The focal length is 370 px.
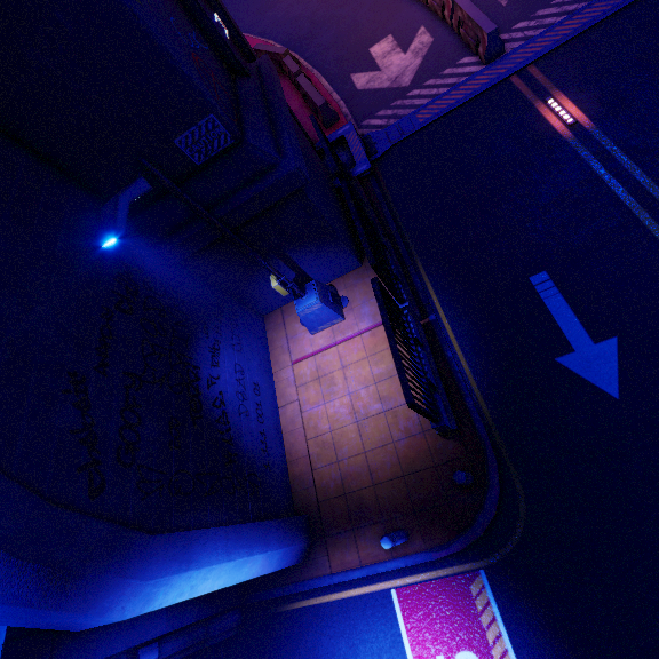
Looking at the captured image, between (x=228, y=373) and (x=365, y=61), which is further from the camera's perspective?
(x=365, y=61)

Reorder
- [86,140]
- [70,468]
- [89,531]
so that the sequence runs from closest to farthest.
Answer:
[89,531] → [70,468] → [86,140]

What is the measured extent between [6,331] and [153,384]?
2233 mm

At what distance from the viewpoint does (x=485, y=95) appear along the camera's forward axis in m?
10.5

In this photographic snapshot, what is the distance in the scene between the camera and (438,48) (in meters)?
12.1

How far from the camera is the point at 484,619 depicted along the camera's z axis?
647cm

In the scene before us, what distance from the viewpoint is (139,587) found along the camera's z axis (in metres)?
4.67

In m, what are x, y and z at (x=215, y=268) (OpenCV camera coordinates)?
(-2.78, -1.51, 8.96)

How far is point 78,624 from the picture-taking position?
4.62 m

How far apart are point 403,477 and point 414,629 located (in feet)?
8.50

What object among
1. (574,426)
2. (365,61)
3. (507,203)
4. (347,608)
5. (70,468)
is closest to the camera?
(70,468)

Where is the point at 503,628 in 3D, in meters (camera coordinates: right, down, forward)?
(2.97, 5.08, 6.31)

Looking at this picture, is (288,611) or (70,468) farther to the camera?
(288,611)

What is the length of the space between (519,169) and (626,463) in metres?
7.01

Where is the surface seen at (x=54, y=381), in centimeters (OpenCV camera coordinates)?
(-371, 69, 504)

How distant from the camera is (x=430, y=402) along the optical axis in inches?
272

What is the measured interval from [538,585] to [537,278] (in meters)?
5.85

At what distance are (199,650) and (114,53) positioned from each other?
11116 millimetres

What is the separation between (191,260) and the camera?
856 centimetres

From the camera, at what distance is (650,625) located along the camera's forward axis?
5.54 m

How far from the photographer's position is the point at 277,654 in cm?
785

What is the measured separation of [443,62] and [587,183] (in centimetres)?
687

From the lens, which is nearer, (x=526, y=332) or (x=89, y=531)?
(x=89, y=531)
